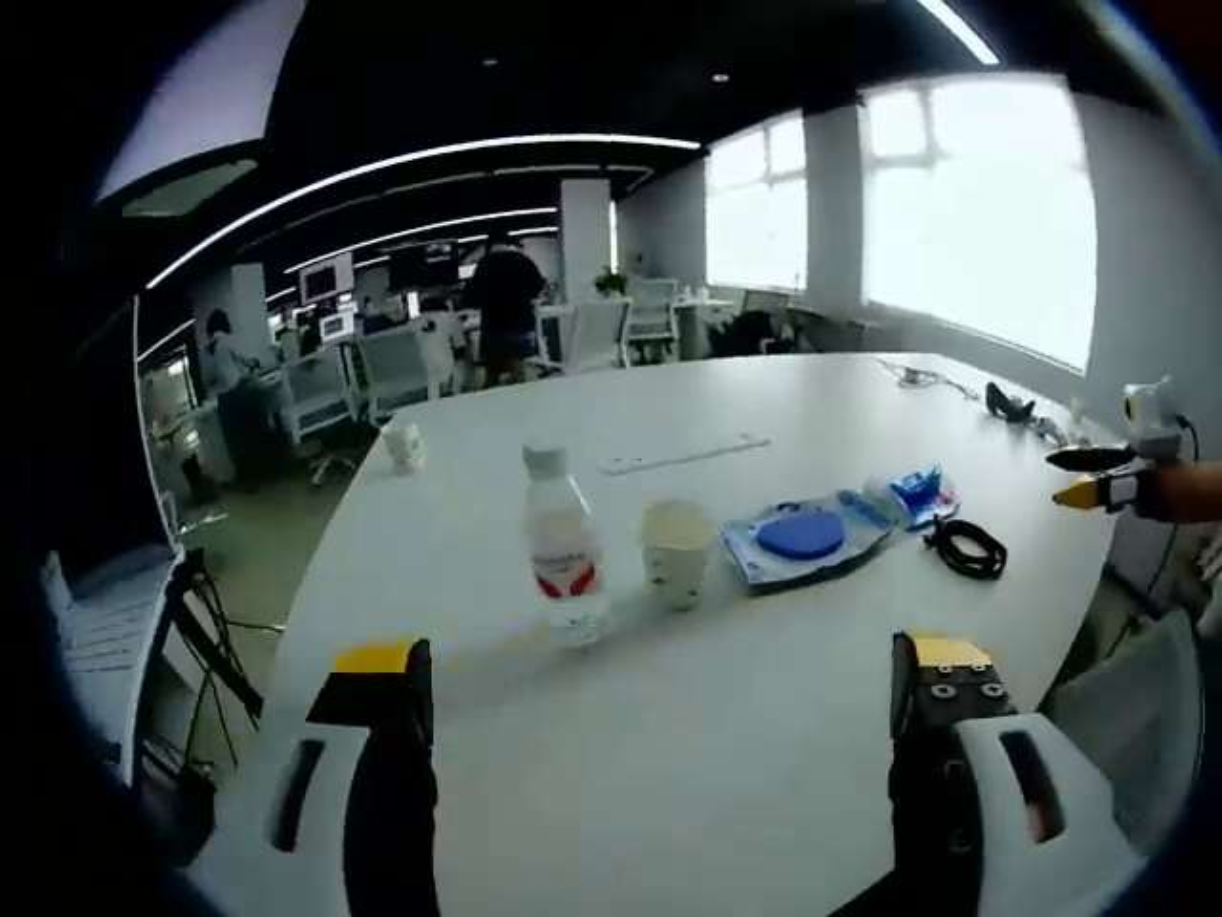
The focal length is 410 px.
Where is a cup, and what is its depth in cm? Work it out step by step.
Position in the image: (676, 530)
Opposite edges: (662, 599), (685, 500)
Apparent size = √((685 - 662)² + (599 - 500)²) = 102 px
True size ≈ 9.1 cm
Depth = focal length · true size / apparent size = 410 · 9.1 / 102 = 36.6 cm
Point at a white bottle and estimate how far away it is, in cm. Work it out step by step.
Position in the image: (566, 553)
Opposite edges: (529, 551), (596, 537)
Apparent size = √((596 - 529)² + (551 - 537)²) = 68 px
True size ≈ 4.8 cm
Depth = focal length · true size / apparent size = 410 · 4.8 / 68 = 28.9 cm
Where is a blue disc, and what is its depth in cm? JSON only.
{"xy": [808, 535], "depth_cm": 42.1}
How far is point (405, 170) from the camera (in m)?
3.161
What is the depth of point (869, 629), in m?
0.312
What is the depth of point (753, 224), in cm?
341.7
